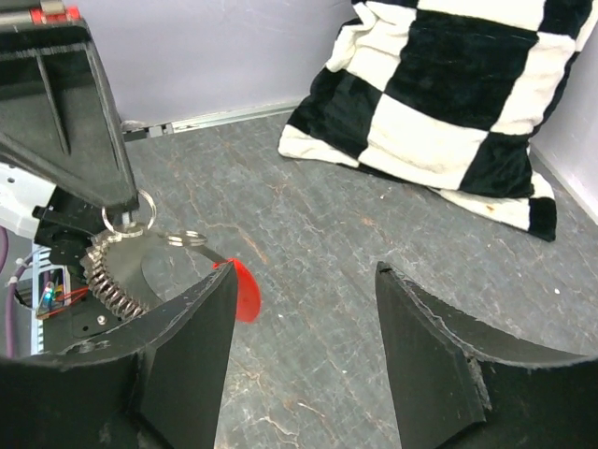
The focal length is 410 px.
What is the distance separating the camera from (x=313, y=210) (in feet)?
2.033

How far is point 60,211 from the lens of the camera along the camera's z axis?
0.420 m

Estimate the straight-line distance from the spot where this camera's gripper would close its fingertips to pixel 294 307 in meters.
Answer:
0.391

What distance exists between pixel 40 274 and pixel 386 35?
567 mm

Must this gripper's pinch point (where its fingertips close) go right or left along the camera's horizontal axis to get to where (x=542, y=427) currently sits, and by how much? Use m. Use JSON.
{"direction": "right", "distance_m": 0.028}

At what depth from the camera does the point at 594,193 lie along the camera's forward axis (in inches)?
26.16

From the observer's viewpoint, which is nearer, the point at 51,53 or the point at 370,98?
the point at 51,53

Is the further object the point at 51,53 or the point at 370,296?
the point at 370,296

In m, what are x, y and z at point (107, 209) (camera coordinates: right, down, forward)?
(-0.087, -0.007, 0.187)

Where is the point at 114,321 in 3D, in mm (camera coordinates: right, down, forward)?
(-224, 117, 494)

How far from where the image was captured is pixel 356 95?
24.51 inches

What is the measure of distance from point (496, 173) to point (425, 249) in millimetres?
160

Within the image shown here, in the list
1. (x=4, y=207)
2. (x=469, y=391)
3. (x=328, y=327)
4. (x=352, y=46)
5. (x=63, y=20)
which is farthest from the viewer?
(x=352, y=46)

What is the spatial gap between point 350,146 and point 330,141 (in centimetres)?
3.7

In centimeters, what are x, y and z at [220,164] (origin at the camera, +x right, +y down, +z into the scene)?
(-12.6, -9.8, 66.2)

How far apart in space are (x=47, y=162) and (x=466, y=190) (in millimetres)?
575

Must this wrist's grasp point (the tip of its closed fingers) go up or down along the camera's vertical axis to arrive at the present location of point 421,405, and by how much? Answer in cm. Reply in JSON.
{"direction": "down", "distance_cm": 2.4}

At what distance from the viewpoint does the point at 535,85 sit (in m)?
0.535

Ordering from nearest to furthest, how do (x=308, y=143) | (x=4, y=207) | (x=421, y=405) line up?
(x=421, y=405)
(x=4, y=207)
(x=308, y=143)

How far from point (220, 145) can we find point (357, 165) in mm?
231

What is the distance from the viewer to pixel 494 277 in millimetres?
572

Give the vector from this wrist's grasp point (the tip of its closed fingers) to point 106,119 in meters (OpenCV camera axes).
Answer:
(-0.094, -0.067, 0.045)

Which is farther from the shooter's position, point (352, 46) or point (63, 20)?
point (352, 46)

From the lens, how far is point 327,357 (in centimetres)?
49.4

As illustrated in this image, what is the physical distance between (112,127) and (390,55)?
0.472m

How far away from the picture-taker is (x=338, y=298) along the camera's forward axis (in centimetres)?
54.0

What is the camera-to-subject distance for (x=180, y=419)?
0.086 meters
